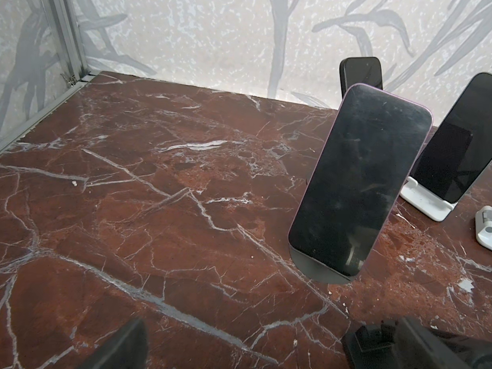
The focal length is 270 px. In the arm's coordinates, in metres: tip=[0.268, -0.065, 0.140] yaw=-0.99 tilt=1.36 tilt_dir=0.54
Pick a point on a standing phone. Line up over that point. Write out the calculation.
Standing phone: at (358, 182)
Spot straight below the gripper: below the picture
Error right in the picture ≈ 0.079 m
Error up in the picture ≈ 0.132 m
Picture right, in the arm's axes = (cos(yaw), sin(yaw)) = (cos(-0.99), sin(-0.99)) = (0.549, -0.836)
Picture up, in the arm's axes = (-sin(yaw), cos(yaw)) = (0.836, 0.549)
Move = error right × picture right + error up × picture up = 0.079 × (0.549, -0.836) + 0.132 × (0.836, 0.549) = (0.154, 0.006) m
Goal = tip + move = (0.268, -0.065) + (0.154, 0.006) = (0.422, -0.059) m
Distance to move = √(0.154² + 0.006²) = 0.154 m
Already lined up (within 0.02 m)? 0.154 ≥ 0.02, so no
